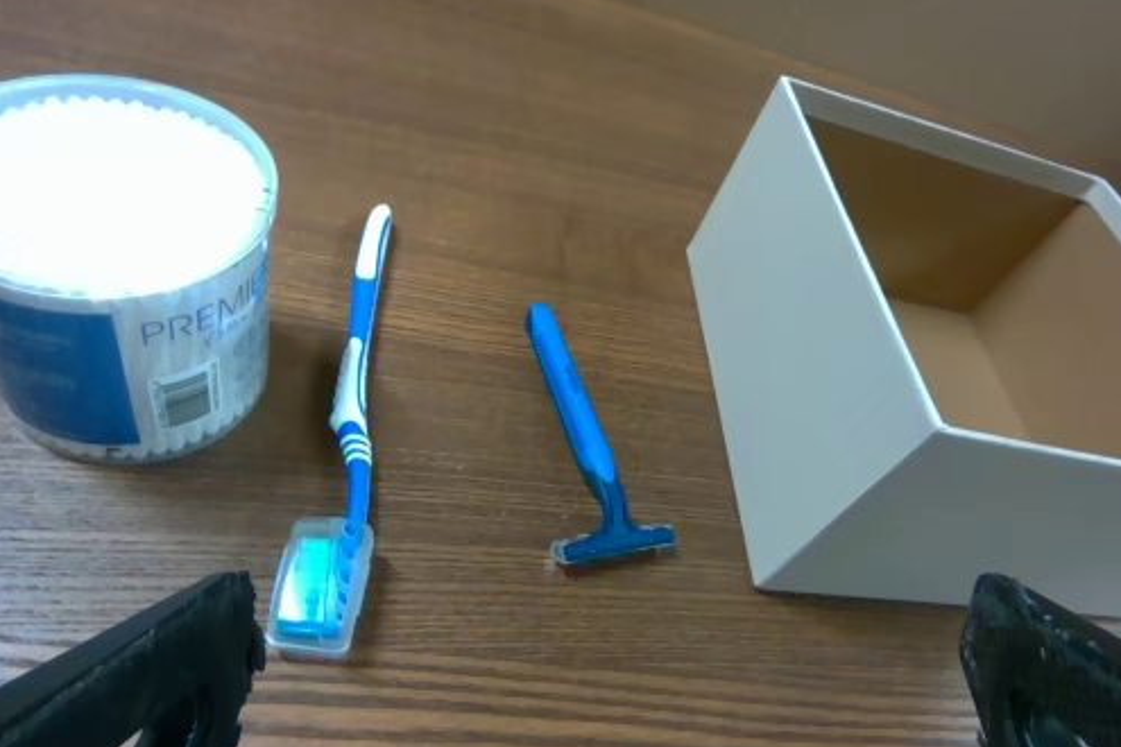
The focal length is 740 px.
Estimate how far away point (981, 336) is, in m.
0.422
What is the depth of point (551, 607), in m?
0.236
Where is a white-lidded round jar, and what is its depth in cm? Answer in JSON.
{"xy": [82, 182], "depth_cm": 18.5}
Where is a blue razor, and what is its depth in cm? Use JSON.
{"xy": [621, 539], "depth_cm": 25.1}
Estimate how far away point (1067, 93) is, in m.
0.656
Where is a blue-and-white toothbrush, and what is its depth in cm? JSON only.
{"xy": [324, 573], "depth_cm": 20.9}
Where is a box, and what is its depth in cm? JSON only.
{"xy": [1004, 413], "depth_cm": 38.6}
